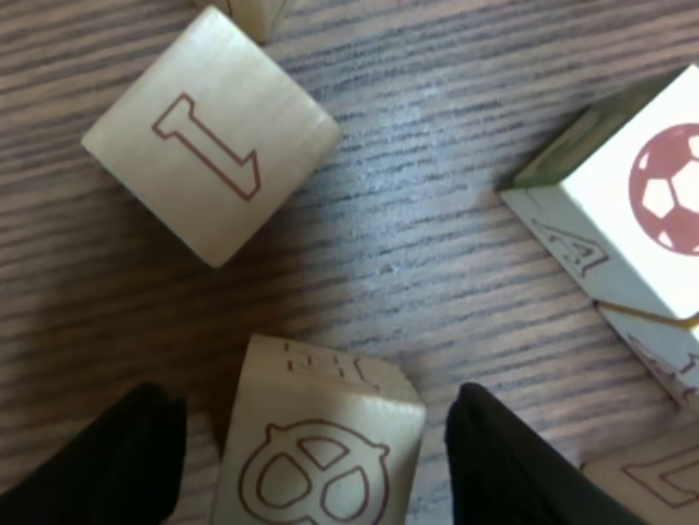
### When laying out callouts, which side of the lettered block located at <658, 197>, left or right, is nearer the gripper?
left

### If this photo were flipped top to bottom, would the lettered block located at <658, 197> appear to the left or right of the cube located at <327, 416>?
right

